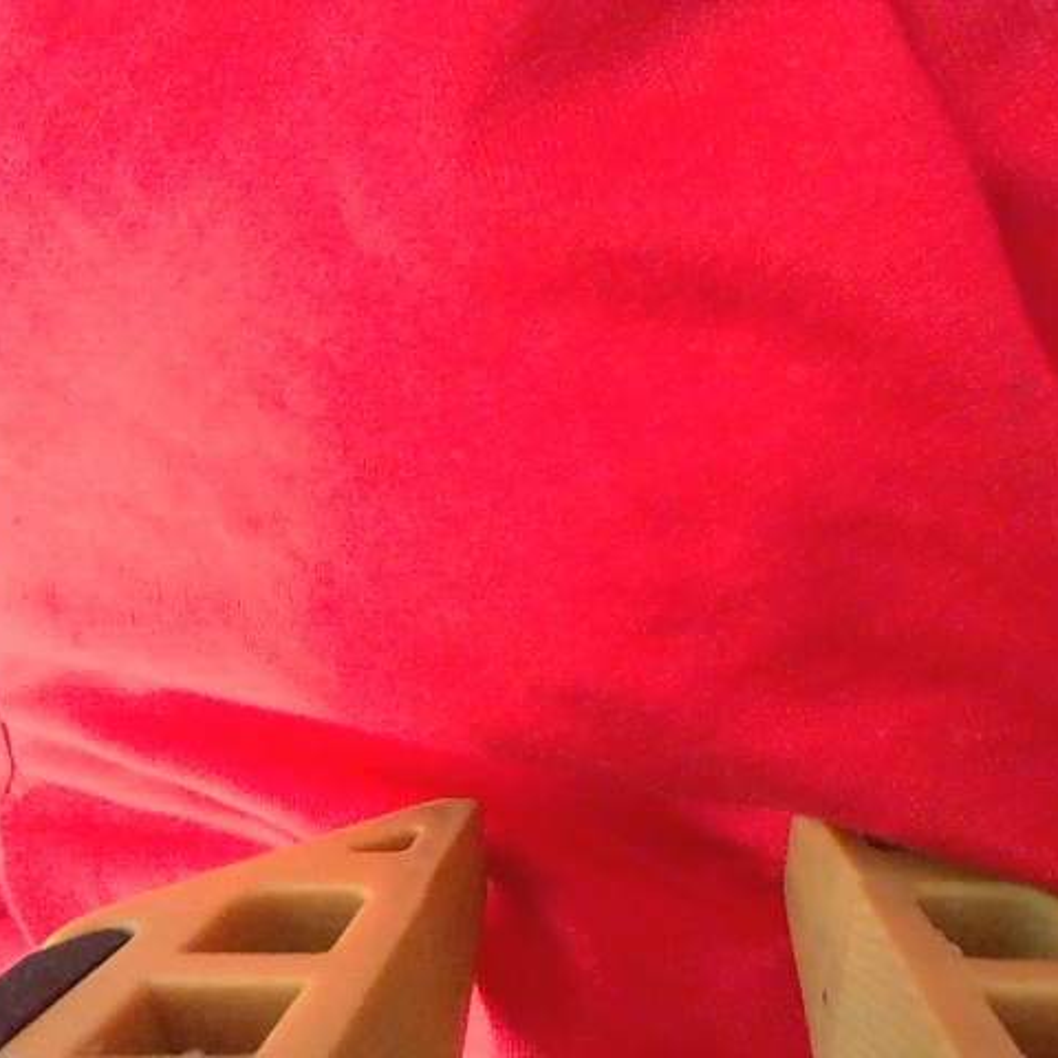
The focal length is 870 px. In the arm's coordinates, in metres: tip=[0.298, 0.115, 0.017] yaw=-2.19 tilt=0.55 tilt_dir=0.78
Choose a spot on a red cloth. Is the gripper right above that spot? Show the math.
Red cloth: pixel (657, 428)
Where the gripper would land: (647, 836)
Error right in the picture ~ 0.003 m
Error up in the picture ~ 0.046 m
Picture right, in the arm's axes = (cos(yaw), sin(yaw)) = (cos(-2.19), sin(-2.19)) = (-0.580, -0.814)
Picture up, in the arm's axes = (-sin(yaw), cos(yaw)) = (0.814, -0.580)
Move = error right * picture right + error up * picture up = 0.003 * (-0.580, -0.814) + 0.046 * (0.814, -0.580) = (0.036, -0.029) m
Target = tip + move = (0.298, 0.115) + (0.036, -0.029) = (0.334, 0.086) m
Length of the move = sqrt(0.036**2 + (-0.029)**2) = 0.046 m
Lined up (within 0.02 m)? 0.046 >= 0.02, so no
